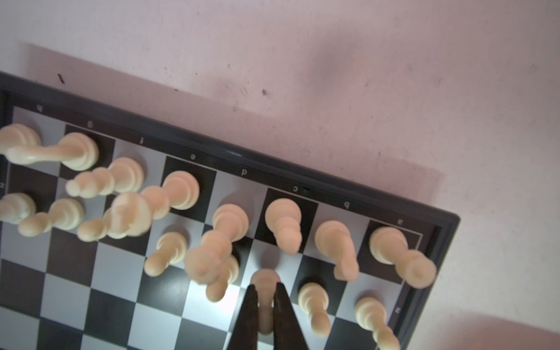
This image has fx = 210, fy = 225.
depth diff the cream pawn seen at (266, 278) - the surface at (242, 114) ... -1 inch
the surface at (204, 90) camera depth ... 5 inches
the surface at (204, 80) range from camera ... 5 inches
